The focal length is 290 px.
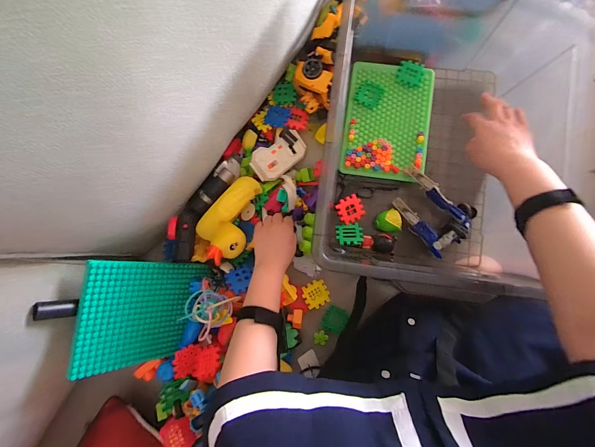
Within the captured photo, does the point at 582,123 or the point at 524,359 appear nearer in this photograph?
the point at 582,123

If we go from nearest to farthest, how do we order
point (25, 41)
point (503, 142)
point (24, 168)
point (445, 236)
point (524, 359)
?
point (25, 41)
point (24, 168)
point (503, 142)
point (524, 359)
point (445, 236)

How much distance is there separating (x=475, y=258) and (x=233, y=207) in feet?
1.618

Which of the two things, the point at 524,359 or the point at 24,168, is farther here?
the point at 524,359

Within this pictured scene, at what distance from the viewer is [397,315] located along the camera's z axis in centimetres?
54.6

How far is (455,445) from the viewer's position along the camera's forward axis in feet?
0.837

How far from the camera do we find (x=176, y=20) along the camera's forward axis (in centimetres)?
32.1

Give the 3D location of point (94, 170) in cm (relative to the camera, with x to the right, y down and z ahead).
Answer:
(-23.3, -6.1, 33.5)

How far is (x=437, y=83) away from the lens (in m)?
0.649

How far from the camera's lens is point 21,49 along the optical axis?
0.235m

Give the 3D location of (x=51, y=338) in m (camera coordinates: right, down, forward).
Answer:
(-0.376, 0.176, 0.445)

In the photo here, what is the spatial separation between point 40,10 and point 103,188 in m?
0.184

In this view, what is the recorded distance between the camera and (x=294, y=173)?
0.658 m

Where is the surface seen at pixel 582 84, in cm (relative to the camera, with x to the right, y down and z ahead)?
(41.1, -20.1, 42.1)

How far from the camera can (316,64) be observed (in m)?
0.571

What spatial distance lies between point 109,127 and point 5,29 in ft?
0.354

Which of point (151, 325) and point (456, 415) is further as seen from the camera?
point (151, 325)

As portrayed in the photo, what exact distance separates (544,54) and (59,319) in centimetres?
95.4

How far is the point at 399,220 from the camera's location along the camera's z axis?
57.7 centimetres

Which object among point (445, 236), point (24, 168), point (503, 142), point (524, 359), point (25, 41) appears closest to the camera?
point (25, 41)

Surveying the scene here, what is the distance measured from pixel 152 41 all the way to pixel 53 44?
9.3 cm

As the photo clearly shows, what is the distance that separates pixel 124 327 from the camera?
48.5cm

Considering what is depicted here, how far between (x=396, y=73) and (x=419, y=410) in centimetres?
61.0
